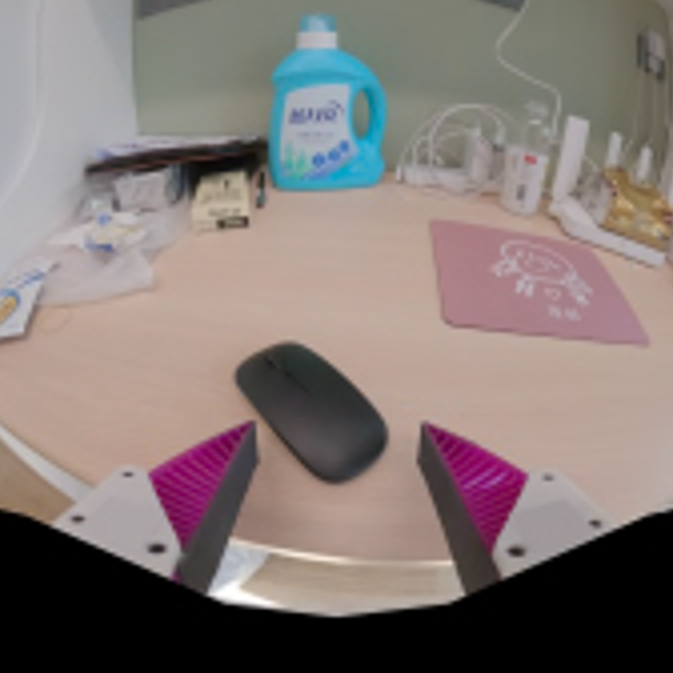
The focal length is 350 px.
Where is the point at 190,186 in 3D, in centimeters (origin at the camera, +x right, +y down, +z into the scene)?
(-23.4, -23.3, 48.6)

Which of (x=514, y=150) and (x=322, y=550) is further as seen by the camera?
(x=514, y=150)

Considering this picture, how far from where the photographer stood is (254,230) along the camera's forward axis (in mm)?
403

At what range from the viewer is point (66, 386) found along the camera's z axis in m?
0.220

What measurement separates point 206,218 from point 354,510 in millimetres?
357

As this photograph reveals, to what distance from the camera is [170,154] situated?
0.401 metres

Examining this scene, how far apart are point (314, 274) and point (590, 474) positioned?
0.300 metres

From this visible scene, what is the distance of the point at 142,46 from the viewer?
1.368 feet

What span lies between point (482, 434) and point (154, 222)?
0.422 meters

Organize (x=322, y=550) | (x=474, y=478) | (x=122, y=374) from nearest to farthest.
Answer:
(x=474, y=478), (x=322, y=550), (x=122, y=374)

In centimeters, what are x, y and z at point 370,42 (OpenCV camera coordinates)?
(5.7, -47.7, 42.0)

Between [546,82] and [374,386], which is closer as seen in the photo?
[374,386]

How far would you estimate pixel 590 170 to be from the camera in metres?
0.496

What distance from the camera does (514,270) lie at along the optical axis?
35.4 cm

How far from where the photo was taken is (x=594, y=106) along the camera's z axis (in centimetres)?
40.6

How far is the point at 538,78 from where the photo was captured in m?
0.405

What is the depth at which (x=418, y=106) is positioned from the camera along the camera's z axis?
0.490m

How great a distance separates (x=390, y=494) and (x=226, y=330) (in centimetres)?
18.0

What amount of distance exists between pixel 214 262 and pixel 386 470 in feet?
0.890

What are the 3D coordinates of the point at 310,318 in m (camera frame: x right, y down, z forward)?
(-0.022, -0.015, 0.292)

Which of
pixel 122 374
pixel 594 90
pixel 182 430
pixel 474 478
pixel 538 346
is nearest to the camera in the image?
pixel 474 478

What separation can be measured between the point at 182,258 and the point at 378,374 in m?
0.254

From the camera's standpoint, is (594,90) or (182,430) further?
(594,90)
